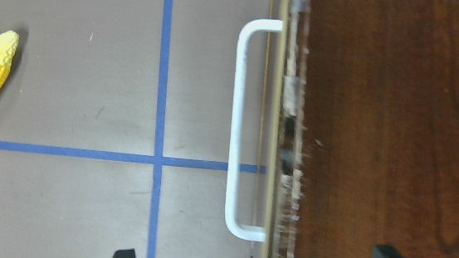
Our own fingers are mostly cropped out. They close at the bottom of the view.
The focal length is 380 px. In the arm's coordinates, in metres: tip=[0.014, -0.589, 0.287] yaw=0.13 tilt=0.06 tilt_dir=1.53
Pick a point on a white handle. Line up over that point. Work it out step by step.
White handle: pixel (249, 232)
Spot straight below the gripper: (236, 180)
Error right in the image: about 0.008 m
Error up in the image: about -0.038 m
Image right, in the arm's axes = (cos(yaw), sin(yaw)) = (cos(0.13), sin(0.13)) = (0.992, 0.130)
Image up, in the arm's axes = (-sin(yaw), cos(yaw)) = (-0.130, 0.992)
Move = error right * image right + error up * image up = 0.008 * (0.992, 0.130) + (-0.038) * (-0.130, 0.992) = (0.013, -0.037) m
Goal = tip + move = (0.014, -0.589) + (0.013, -0.037) = (0.027, -0.626) m
Length of the move = sqrt(0.013^2 + (-0.037)^2) = 0.039 m
Already lined up (within 0.02 m)? 0.039 >= 0.02, so no
